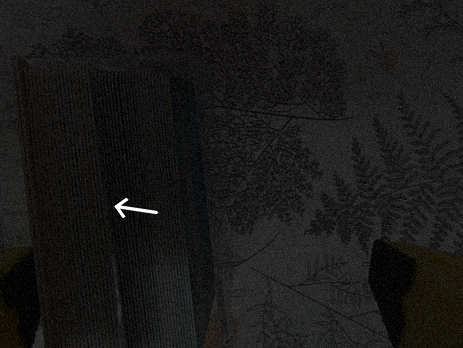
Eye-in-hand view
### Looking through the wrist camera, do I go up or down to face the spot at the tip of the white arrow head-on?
Up

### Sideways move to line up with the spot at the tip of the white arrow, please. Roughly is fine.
2 cm to the left

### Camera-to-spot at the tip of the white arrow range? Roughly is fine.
9 cm

